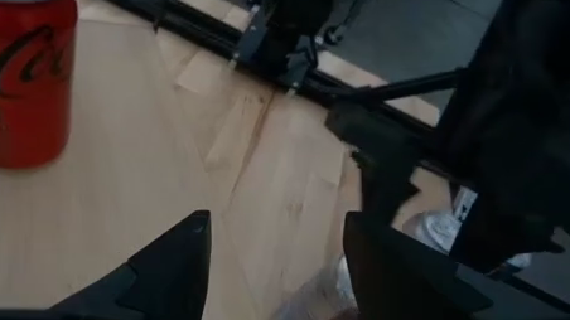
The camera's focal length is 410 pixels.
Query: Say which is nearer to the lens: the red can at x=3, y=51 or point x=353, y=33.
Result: the red can at x=3, y=51
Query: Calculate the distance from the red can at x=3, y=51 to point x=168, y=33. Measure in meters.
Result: 0.517 meters
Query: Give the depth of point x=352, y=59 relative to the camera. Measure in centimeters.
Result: 274.6 centimeters
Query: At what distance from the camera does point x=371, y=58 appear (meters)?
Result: 2.863 meters
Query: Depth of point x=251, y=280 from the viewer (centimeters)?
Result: 43.6 centimeters
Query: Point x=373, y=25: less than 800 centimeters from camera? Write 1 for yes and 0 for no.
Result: 1
